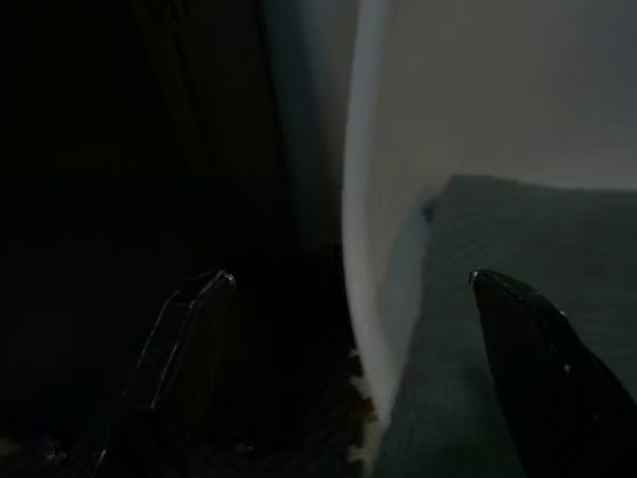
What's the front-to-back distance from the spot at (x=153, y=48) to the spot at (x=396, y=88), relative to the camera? approximately 2.6 in
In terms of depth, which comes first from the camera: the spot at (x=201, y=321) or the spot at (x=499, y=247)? the spot at (x=201, y=321)
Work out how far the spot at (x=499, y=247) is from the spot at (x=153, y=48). approximately 8.6 in
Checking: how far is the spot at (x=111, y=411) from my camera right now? approximately 2.6 in
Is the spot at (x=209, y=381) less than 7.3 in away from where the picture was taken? yep
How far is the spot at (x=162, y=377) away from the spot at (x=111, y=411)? approximately 0.4 in
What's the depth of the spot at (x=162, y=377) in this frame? approximately 2.8 in
